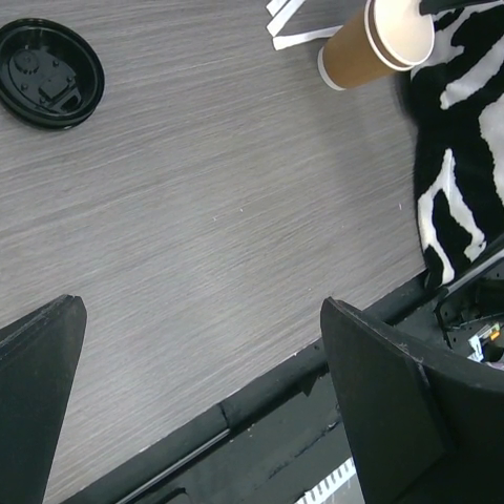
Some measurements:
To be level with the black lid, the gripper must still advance 10.4 in.
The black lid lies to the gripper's left.
